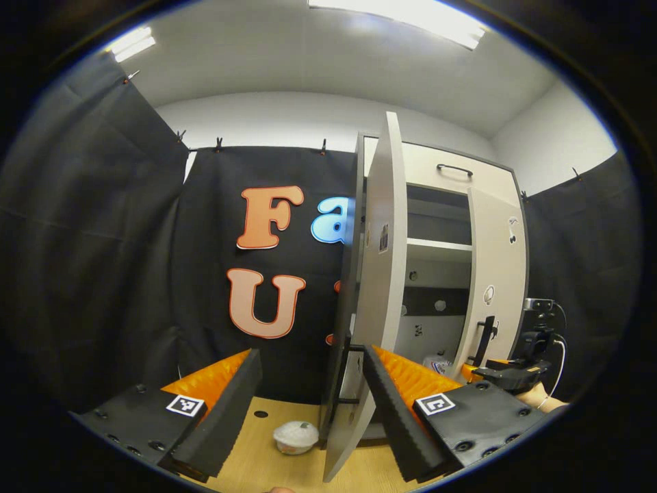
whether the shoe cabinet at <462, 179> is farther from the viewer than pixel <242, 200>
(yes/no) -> No.
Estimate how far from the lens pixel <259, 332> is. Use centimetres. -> Approx. 77.0 cm.
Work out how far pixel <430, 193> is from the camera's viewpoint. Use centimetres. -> Approx. 52.3 cm.
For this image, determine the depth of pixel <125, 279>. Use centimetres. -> Approx. 54.2 cm.
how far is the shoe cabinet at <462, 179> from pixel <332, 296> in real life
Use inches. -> Approx. 24.8 in.
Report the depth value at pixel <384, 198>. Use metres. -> Approx. 0.279 m.
